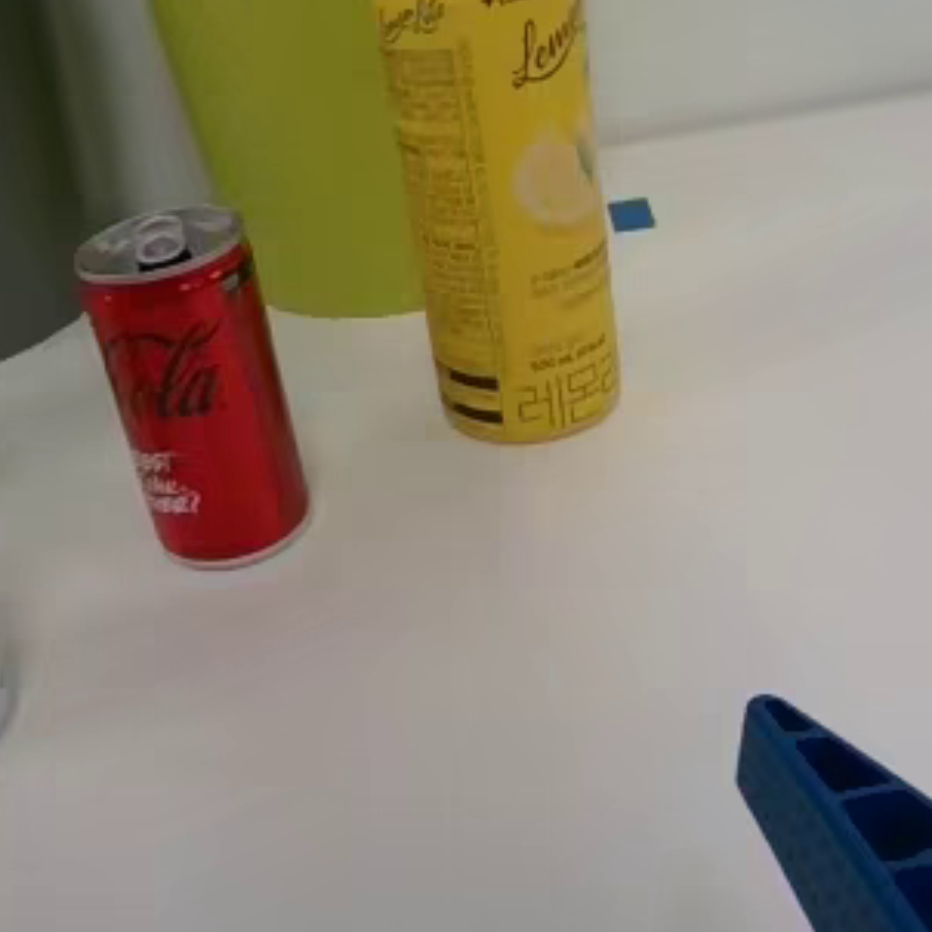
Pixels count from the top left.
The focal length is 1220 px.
Say someone nudges the red can seen at (180, 325) straight toward the middle of the picture. Would it slide left or right?
right

Sorting the red can seen at (180, 325) and the yellow bottle seen at (479, 16) by pixel row counted from the top, smallest first, which ends up first in the list: the red can seen at (180, 325) or the yellow bottle seen at (479, 16)?
the yellow bottle

With the origin at the yellow bottle seen at (479, 16) and x increasing to the left in the image, is the red can seen at (180, 325)'s x coordinate positive or negative?
positive

Turn the image a quarter turn counterclockwise. Which of the red can seen at (180, 325) or the yellow bottle seen at (479, 16) would then be further right?
the red can

